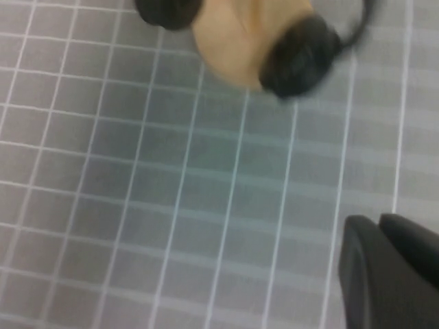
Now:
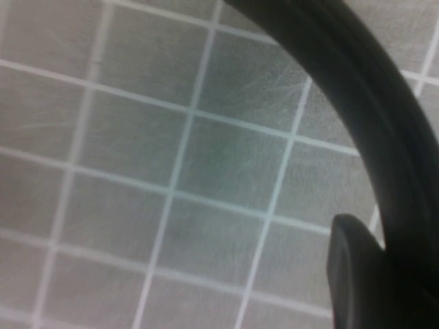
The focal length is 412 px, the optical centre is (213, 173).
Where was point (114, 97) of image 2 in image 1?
[103, 161]
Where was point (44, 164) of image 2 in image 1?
[69, 194]
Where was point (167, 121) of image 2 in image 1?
[127, 169]
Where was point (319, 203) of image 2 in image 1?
[201, 201]
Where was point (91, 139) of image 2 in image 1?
[91, 180]
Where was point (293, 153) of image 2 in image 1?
[187, 178]
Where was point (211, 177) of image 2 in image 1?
[148, 193]
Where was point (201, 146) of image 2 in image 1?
[143, 179]
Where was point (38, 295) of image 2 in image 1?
[60, 261]
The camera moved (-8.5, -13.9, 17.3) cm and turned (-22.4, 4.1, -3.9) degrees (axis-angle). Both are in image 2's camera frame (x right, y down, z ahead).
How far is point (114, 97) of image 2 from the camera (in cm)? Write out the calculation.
In image 1: (103, 161)
Lens distortion: small
Without the rotation = (103, 161) rotated by (22.4, -4.1, 3.9) degrees = (65, -23)
Disparity in y = -23 − 97 = -120 px
Pixels from centre = -23 − 173 = -196 px
Depth = (focal length × move down − pixels from centre × move ahead) ÷ disparity = (412 × (-13.9) − (-196) × 17.3) ÷ (-120) = (-5726.8 − (-3390.8)) ÷ (-120) = -2336 ÷ (-120) = 19.5 cm
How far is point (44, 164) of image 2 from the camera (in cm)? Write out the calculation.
In image 1: (69, 194)
Lens distortion: small
Without the rotation = (69, 194) rotated by (22.4, -4.1, 3.9) degrees = (29, 13)
Disparity in y = 13 − 164 = -151 px
Pixels from centre = 13 − 173 = -160 px
Depth = (focal length × move down − pixels from centre × move ahead) ÷ disparity = (412 × (-13.9) − (-160) × 17.3) ÷ (-151) = (-5726.8 − (-2768)) ÷ (-151) = -2958.8 ÷ (-151) = 19.6 cm
